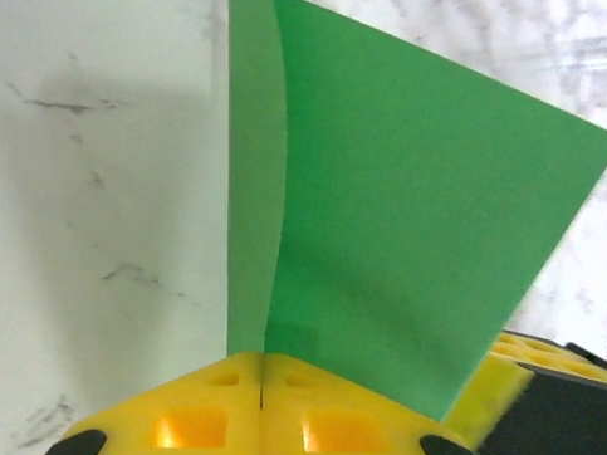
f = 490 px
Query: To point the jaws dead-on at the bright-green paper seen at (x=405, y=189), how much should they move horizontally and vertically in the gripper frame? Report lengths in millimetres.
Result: right 27, then up 33
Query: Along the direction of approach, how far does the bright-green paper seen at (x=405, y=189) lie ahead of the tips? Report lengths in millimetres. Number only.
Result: 18
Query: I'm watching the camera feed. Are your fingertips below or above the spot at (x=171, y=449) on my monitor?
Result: above
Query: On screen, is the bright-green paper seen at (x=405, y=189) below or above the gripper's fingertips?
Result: above
